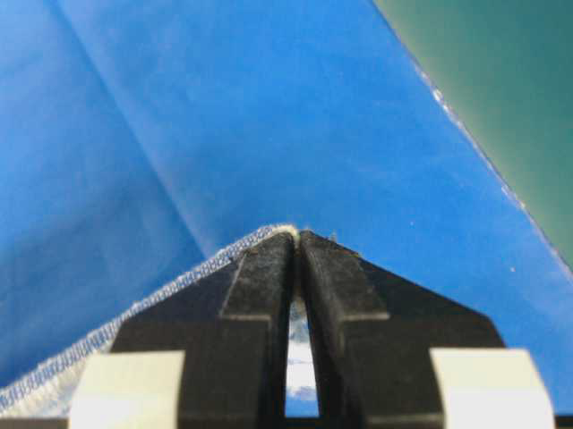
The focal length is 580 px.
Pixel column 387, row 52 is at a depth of 0.37 m.
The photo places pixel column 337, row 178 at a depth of 0.34 m.
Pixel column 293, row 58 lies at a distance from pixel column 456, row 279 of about 0.17 m.
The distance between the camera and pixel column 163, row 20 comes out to 0.37 m.
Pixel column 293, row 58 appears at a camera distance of 0.36 m.
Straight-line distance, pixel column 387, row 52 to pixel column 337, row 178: 0.09 m.
